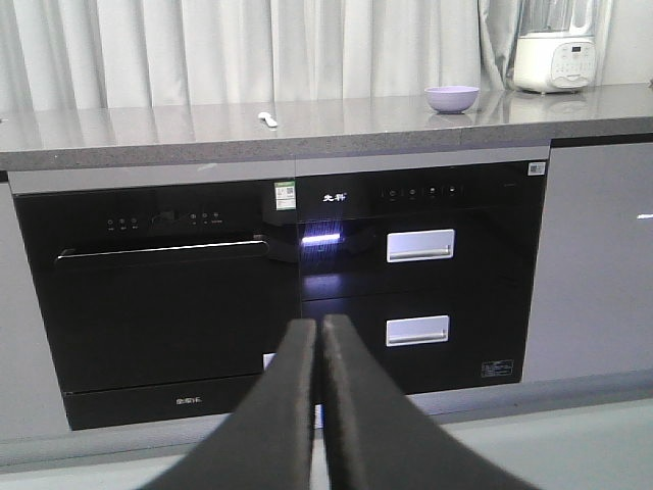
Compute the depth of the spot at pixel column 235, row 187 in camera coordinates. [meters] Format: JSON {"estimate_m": 1.111}
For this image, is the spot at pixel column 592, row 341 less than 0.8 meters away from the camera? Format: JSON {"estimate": false}
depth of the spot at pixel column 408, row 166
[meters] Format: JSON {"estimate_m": 1.141}
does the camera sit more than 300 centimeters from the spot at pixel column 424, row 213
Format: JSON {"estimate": false}
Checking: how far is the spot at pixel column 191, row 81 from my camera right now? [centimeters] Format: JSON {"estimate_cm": 162.2}
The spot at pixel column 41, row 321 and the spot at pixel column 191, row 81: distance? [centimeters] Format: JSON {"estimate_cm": 84.9}
